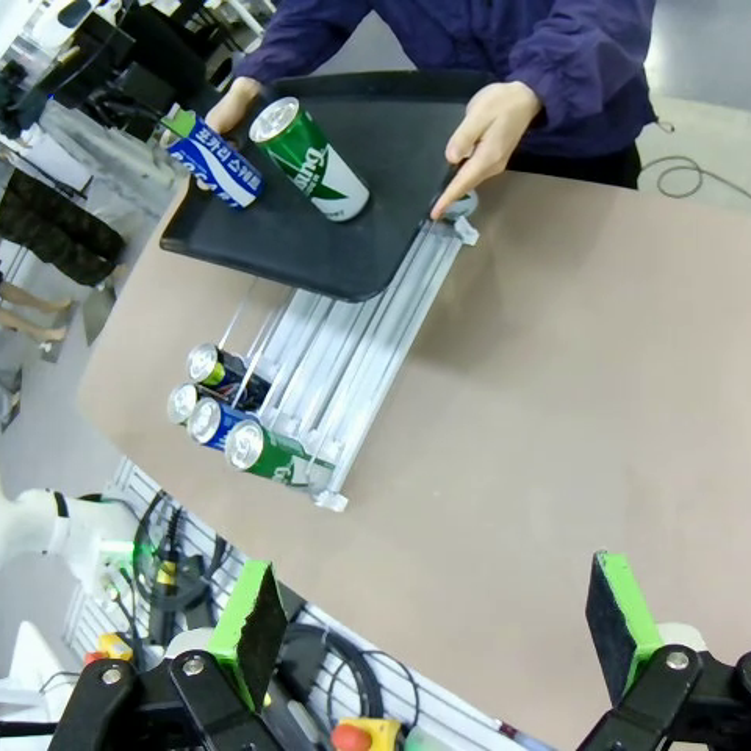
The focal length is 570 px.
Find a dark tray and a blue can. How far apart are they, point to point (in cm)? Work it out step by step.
Dark tray: at (391, 124), depth ~ 57.3 cm
Blue can: at (212, 421), depth ~ 57.8 cm
Difference in the image plane ~ 37.7 cm
Depth difference = 57.8 - 57.3 = 0.5 cm
Distance = sqrt(difference in the image plane**2 + depth difference**2) = sqrt(37.7**2 + 0.5**2) = 37.7 cm
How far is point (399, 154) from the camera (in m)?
0.550
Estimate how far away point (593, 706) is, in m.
0.472
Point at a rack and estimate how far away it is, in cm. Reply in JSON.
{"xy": [329, 352], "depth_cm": 71.9}
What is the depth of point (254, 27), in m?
2.630
